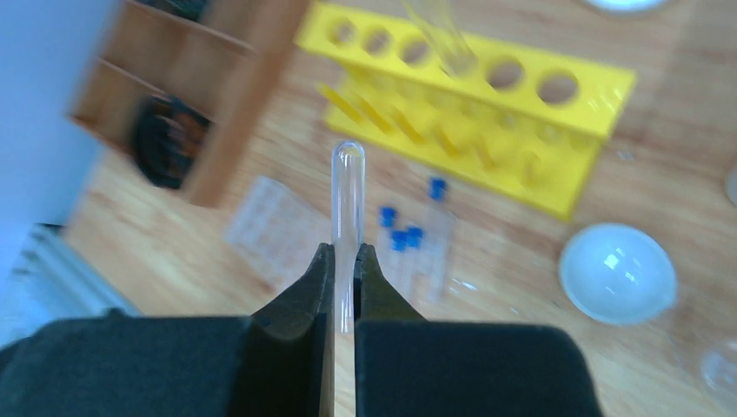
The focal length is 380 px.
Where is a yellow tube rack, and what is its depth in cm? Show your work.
Location: (518, 143)
Edge pixels: (301, 29), (601, 146)
Apparent size = √((601 - 301)² + (146 - 29)²) = 322 px
Actual size ≈ 24.5 cm
Distance from the camera = focal length · actual size / apparent size = 380 · 24.5 / 322 = 28.9 cm
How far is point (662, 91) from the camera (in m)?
0.273
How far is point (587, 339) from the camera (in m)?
0.266
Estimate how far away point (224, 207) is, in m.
0.417
